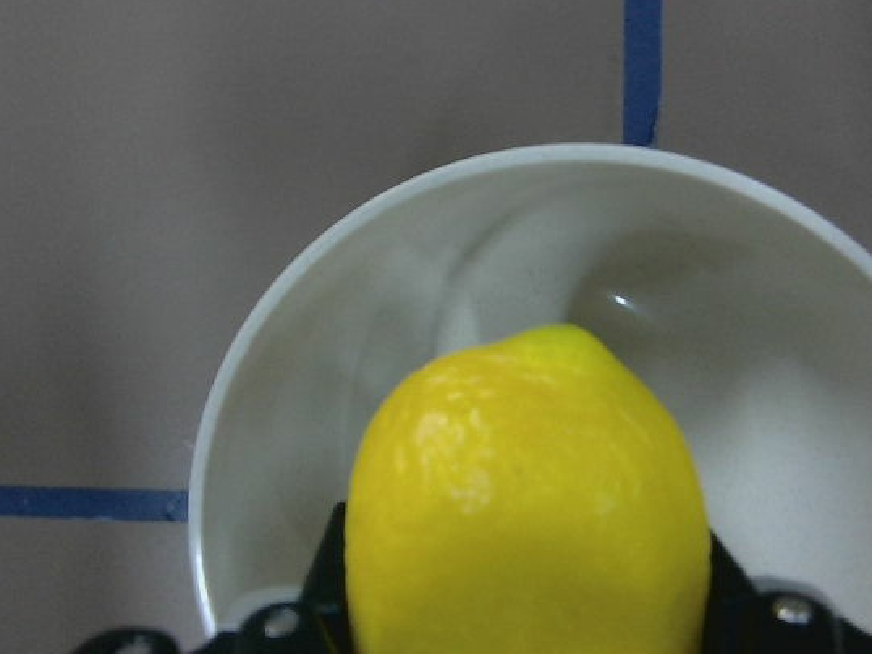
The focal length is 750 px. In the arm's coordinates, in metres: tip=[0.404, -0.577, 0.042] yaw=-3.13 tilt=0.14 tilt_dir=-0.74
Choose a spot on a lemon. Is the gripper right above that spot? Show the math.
Lemon: pixel (528, 517)
Going straight down, the gripper lands at: (510, 536)
Error right in the picture ≈ 0.004 m
Error up in the picture ≈ 0.014 m
Picture right, in the arm's axes = (cos(yaw), sin(yaw)) = (cos(-3.13), sin(-3.13)) = (-1.000, -0.012)
Picture up, in the arm's axes = (-sin(yaw), cos(yaw)) = (0.012, -1.000)
Move = error right * picture right + error up * picture up = 0.004 * (-1.000, -0.012) + 0.014 * (0.012, -1.000) = (-0.004, -0.014) m
Goal = tip + move = (0.404, -0.577) + (-0.004, -0.014) = (0.400, -0.591) m
Length of the move = sqrt((-0.004)^2 + (-0.014)^2) = 0.015 m
Lined up (within 0.02 m)? 0.015 < 0.02, so yes
